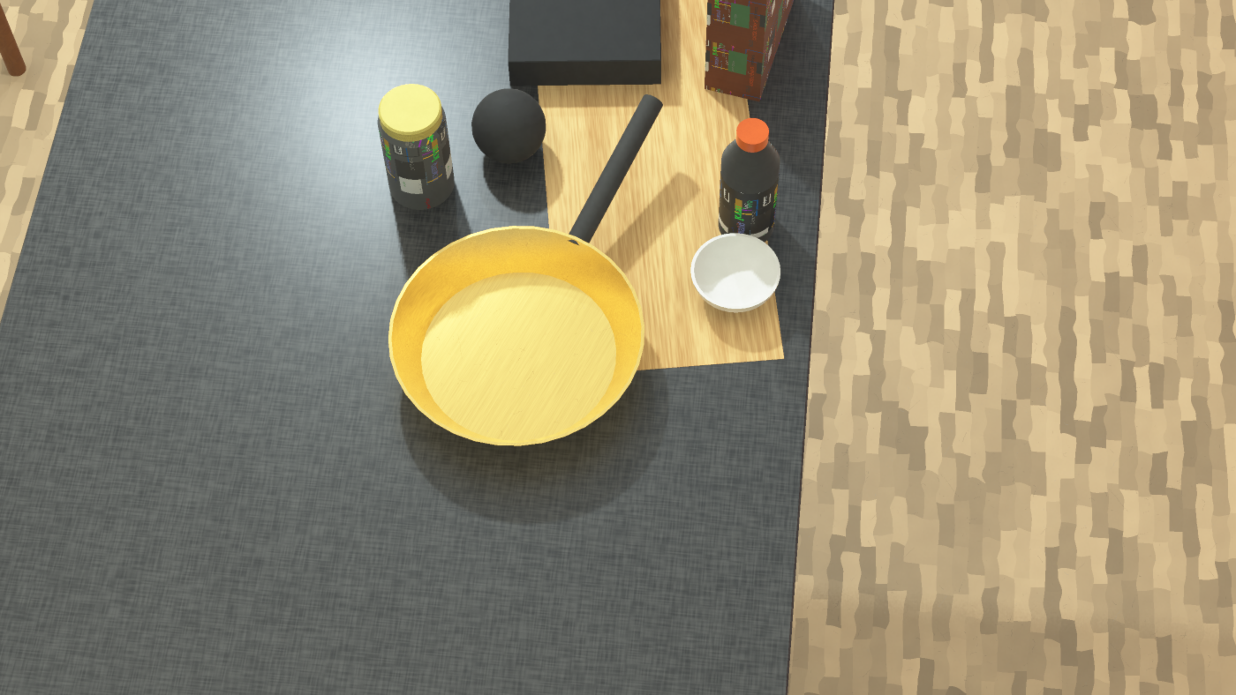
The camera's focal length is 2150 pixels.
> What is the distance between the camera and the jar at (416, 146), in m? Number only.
2.05
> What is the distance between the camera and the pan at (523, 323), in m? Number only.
2.07
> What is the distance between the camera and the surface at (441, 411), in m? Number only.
2.02
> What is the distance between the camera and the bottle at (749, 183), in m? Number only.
2.02
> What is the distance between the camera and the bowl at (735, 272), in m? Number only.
2.10
